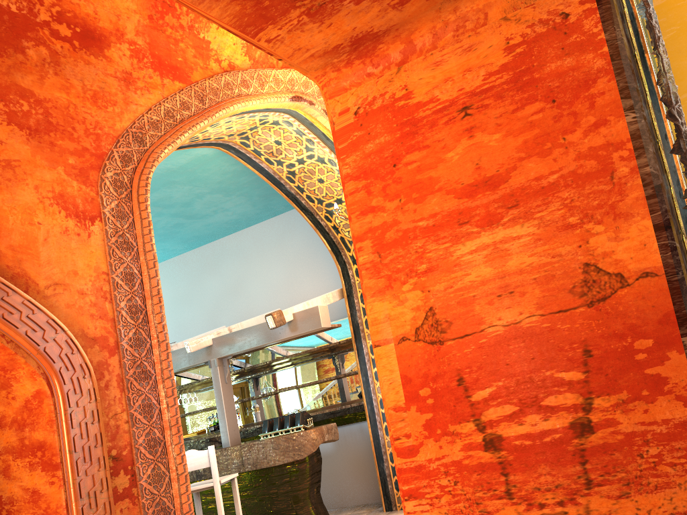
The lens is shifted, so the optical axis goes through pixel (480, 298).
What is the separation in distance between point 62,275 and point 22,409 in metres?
0.75

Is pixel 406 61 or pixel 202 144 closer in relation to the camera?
pixel 406 61

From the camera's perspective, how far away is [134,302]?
3544mm

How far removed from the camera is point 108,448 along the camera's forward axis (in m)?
3.21

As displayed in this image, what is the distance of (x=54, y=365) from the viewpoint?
3.02 metres

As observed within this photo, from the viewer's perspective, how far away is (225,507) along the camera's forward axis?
6899 millimetres

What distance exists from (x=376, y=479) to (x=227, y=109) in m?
5.25

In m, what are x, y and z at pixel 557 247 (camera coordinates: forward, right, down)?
(1.85, 0.25, -0.17)

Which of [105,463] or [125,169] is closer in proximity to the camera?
[105,463]

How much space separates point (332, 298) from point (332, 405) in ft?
5.64

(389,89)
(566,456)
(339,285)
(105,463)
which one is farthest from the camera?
(339,285)

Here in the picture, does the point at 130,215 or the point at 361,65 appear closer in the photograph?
the point at 361,65

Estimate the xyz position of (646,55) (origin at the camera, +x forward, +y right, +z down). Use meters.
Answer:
(5.29, 1.49, -2.25)

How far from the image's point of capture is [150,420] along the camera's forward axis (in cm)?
346

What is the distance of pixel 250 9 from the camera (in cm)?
175

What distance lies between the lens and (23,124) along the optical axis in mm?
3212

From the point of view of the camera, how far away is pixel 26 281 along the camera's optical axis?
3.04 m

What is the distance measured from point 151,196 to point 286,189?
5.83 ft

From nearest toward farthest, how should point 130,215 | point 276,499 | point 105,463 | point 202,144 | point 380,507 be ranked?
point 105,463 < point 130,215 < point 202,144 < point 276,499 < point 380,507

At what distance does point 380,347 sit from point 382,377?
0.11 meters

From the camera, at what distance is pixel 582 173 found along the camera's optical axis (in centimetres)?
183

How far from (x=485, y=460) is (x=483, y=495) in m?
0.12

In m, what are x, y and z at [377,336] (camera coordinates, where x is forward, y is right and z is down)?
(2.12, -0.38, 0.14)
